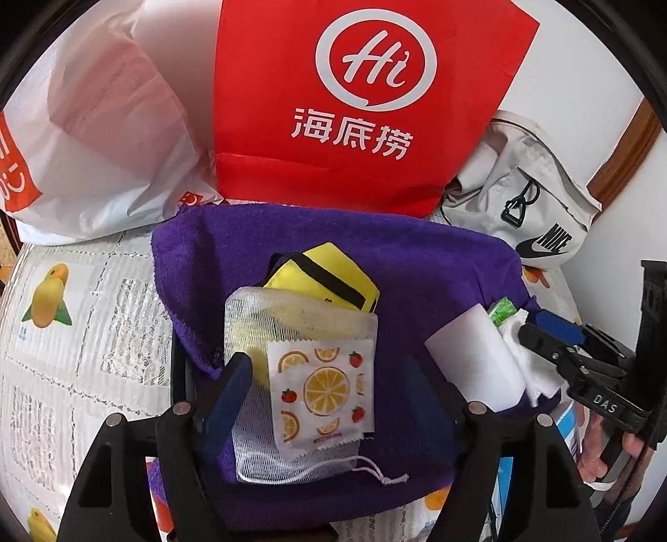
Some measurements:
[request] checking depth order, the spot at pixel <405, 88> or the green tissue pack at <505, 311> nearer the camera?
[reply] The spot at pixel <405, 88>
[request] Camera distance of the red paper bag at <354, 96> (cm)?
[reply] 14.5 cm
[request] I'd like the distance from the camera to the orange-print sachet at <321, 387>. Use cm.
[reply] 12.9 cm
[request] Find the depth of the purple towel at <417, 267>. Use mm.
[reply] 234 mm
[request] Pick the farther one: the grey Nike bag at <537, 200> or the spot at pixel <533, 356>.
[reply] The grey Nike bag at <537, 200>
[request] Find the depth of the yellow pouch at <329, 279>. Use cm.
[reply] 17.0 cm
